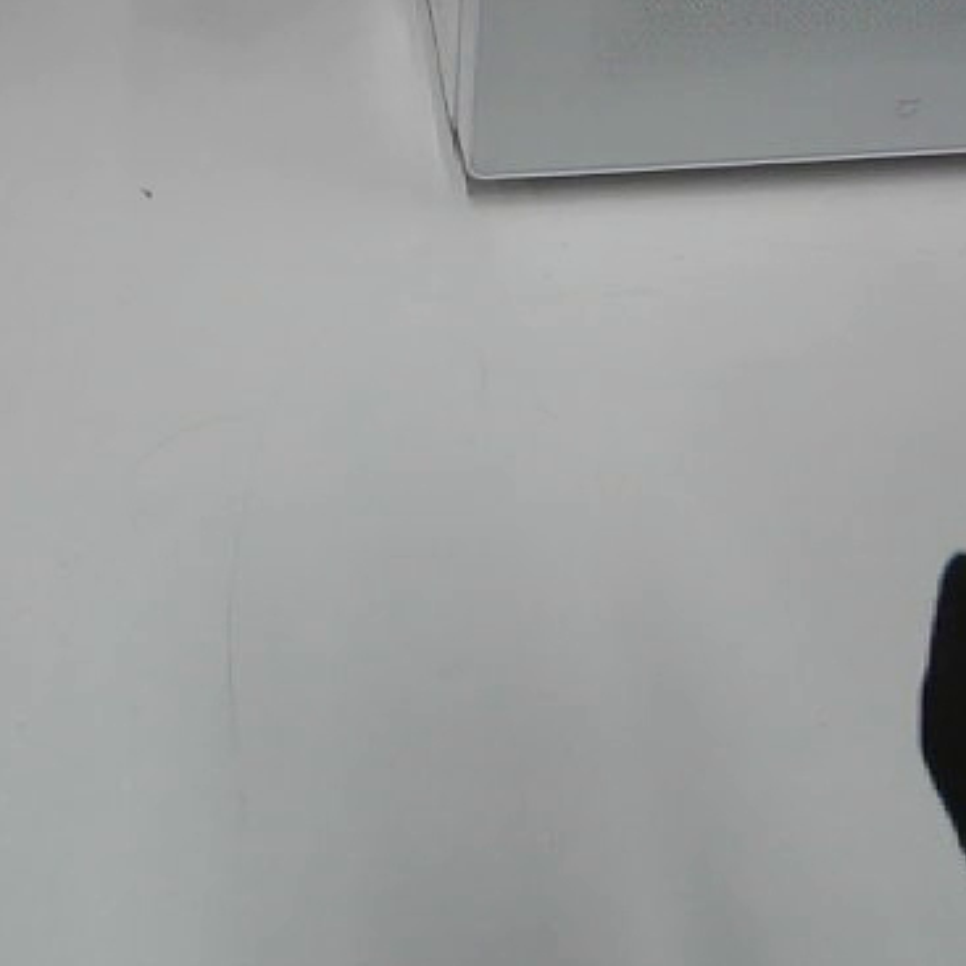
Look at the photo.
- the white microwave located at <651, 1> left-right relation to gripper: right
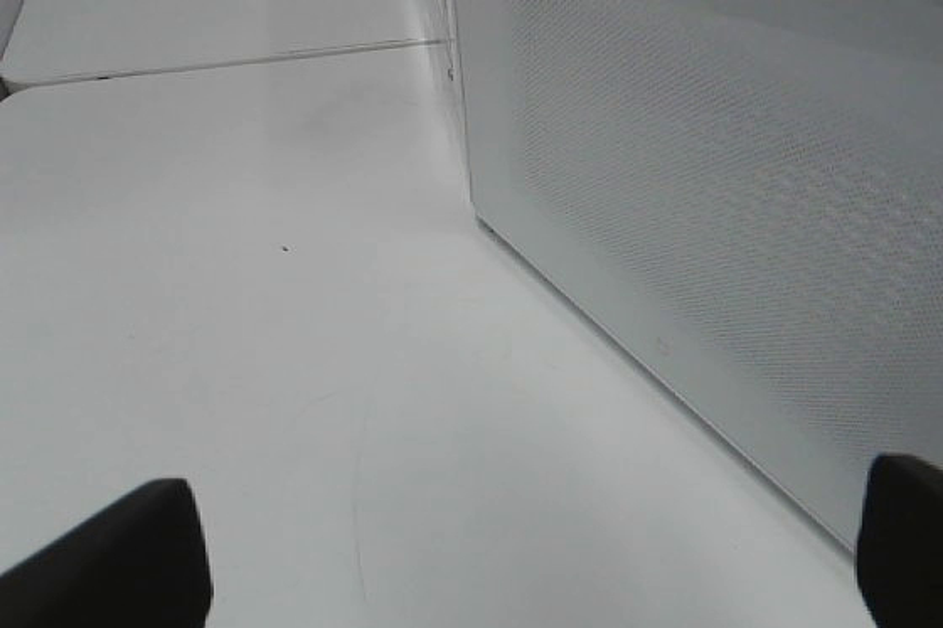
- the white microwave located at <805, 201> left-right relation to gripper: right
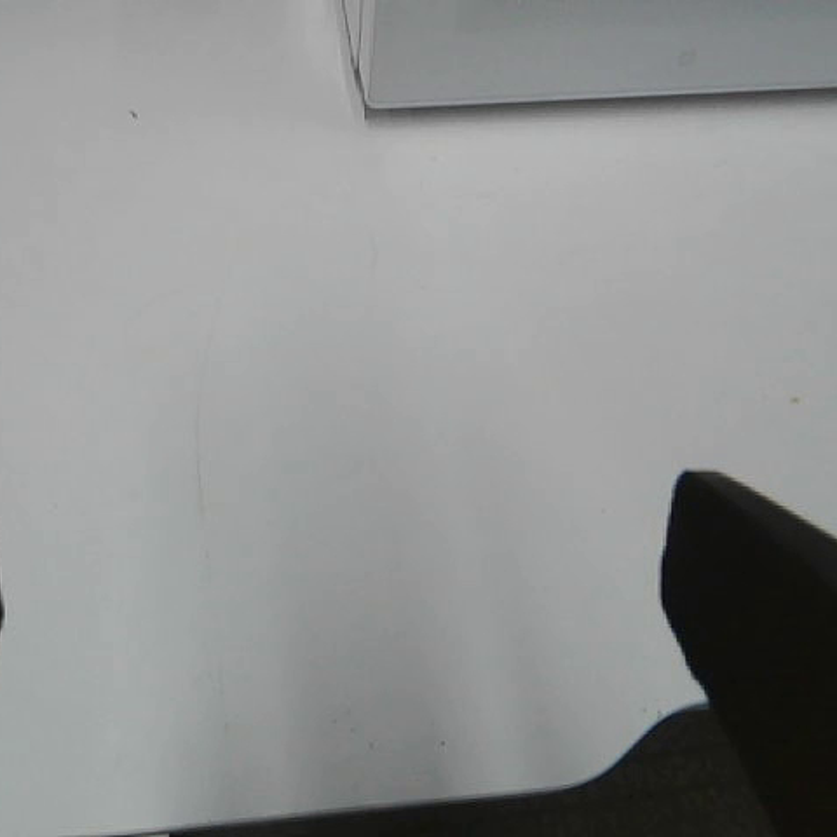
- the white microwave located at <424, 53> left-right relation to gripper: right
